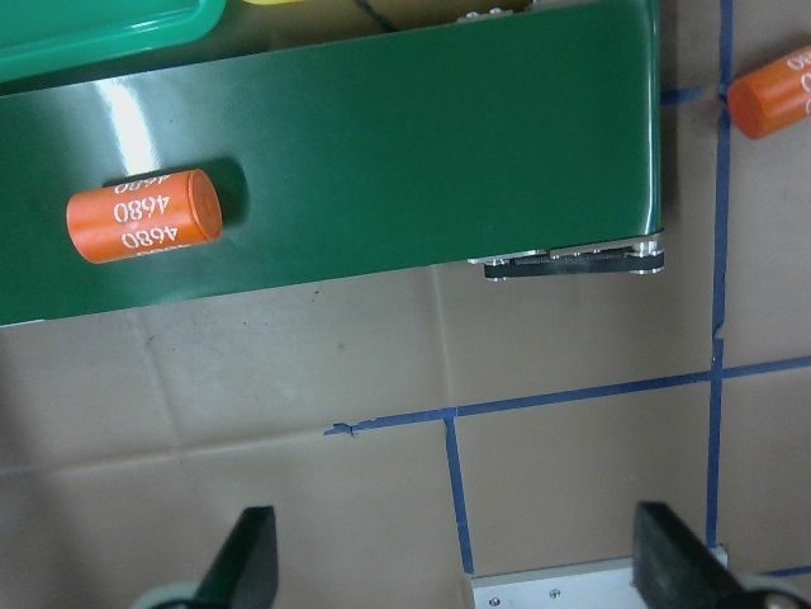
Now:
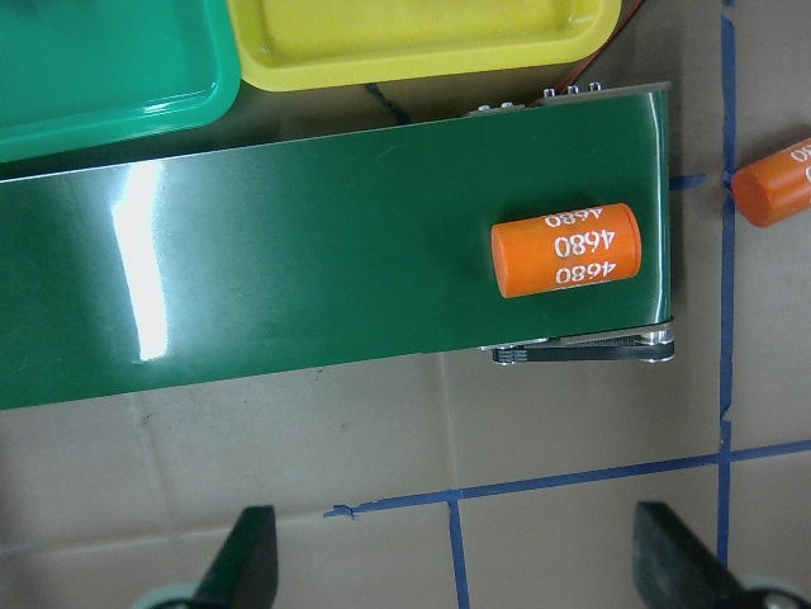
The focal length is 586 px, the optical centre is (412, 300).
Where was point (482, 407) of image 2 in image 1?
[476, 327]
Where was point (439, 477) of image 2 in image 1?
[435, 396]
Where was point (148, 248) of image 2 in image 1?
[142, 163]
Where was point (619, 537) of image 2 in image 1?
[610, 453]
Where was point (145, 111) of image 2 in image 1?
[132, 28]
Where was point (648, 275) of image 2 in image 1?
[638, 186]
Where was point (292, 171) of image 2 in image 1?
[281, 82]
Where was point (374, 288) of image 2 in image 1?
[366, 202]
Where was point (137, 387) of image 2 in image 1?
[136, 305]
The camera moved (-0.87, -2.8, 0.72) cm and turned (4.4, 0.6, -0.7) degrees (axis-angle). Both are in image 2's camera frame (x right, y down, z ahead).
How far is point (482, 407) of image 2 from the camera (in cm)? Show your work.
Match in image 1: (476, 327)
Lens distortion: small
Without the rotation = (476, 327) rotated by (-4.4, -0.6, 0.7) degrees = (470, 373)
Shift in y = 373 - 407 = -34 px
Pixels from centre = 373 - 300 = 73 px
Depth = (focal length × move down - pixels from centre × move ahead) / shift = (586 × (-2.8) - 73 × 0.72) / (-34) = (-1640.8 - 52.56) / (-34) = -1693.36 / (-34) = 49.8 cm
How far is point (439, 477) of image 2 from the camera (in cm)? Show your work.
Match in image 1: (435, 396)
Lens distortion: small
Without the rotation = (435, 396) rotated by (-4.4, -0.6, 0.7) degrees = (428, 443)
Shift in y = 443 - 477 = -34 px
Pixels from centre = 443 - 300 = 143 px
Depth = (focal length × move down - pixels from centre × move ahead) / shift = (586 × (-2.8) - 143 × 0.72) / (-34) = (-1640.8 - 102.96) / (-34) = -1743.76 / (-34) = 51.3 cm
